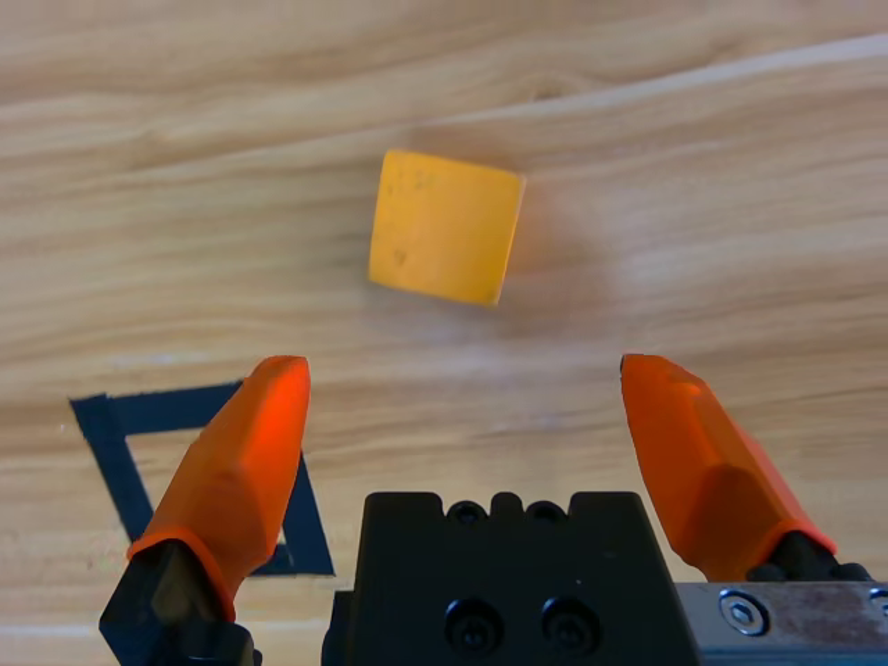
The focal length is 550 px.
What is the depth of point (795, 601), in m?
0.074
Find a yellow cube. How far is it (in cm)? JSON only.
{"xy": [446, 221], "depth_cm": 15.4}
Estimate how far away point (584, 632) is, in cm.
6.7
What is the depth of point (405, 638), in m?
0.063
